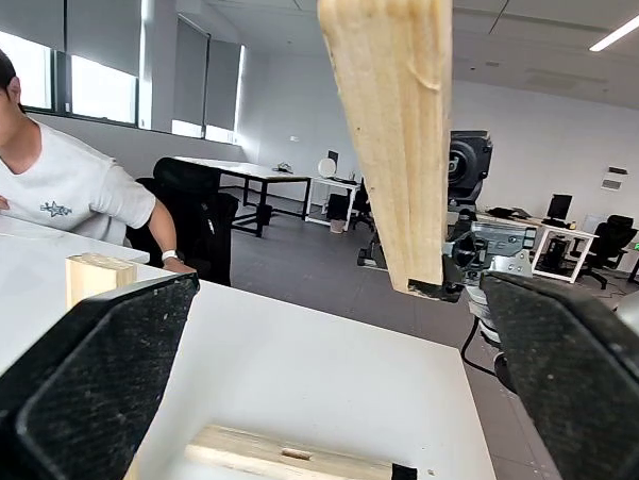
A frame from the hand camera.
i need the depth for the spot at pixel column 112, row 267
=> 203 mm.
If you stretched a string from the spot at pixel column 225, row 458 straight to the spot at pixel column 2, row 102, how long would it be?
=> 938 mm.
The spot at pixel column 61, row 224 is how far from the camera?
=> 912 mm.
